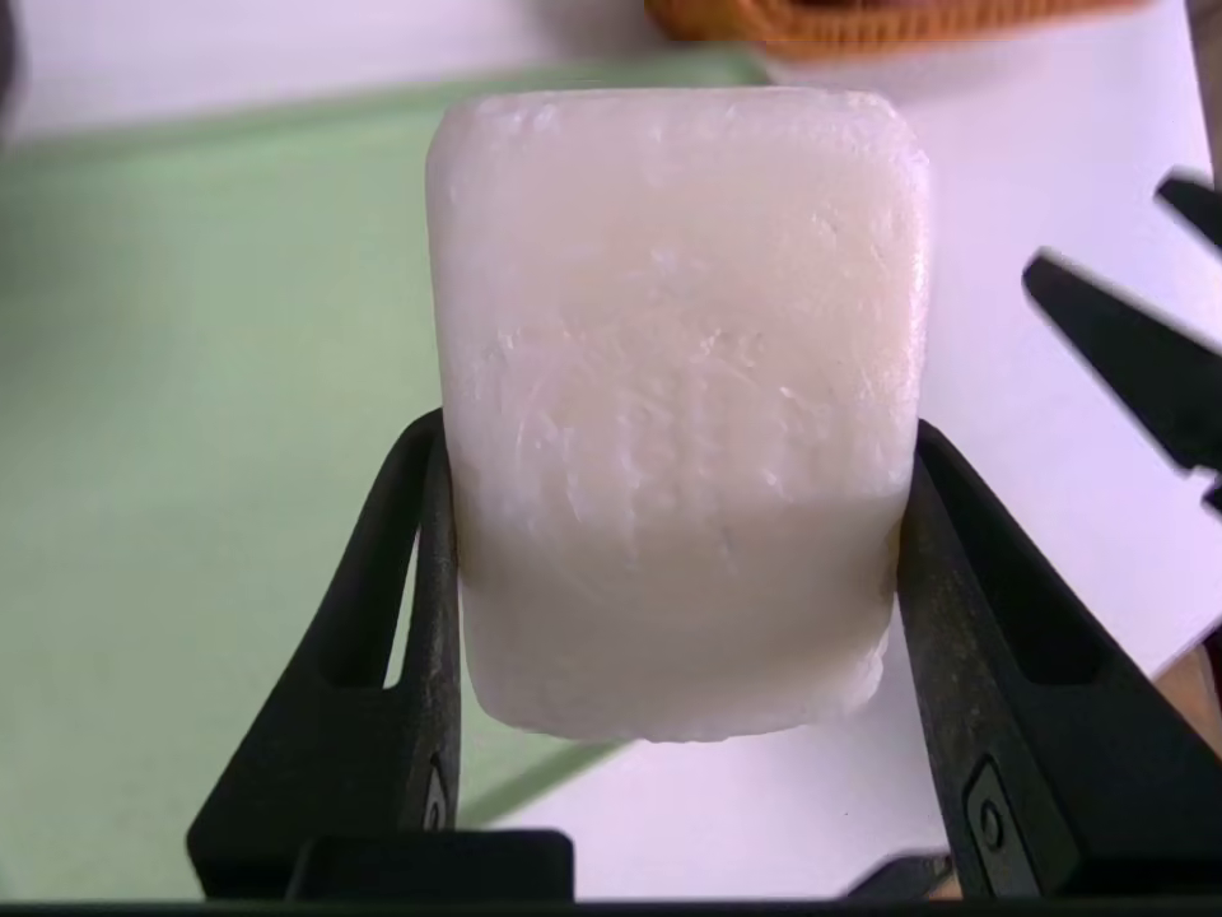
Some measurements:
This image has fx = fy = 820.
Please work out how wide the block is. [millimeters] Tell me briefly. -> 57 millimeters
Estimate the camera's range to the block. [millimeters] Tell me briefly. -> Estimated at 96 millimeters.
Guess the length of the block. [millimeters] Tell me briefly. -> Around 82 millimeters long.
